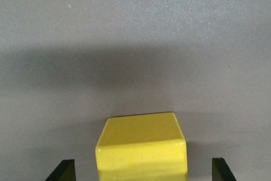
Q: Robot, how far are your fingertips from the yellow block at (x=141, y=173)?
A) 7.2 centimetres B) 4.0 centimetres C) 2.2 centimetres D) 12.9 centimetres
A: B
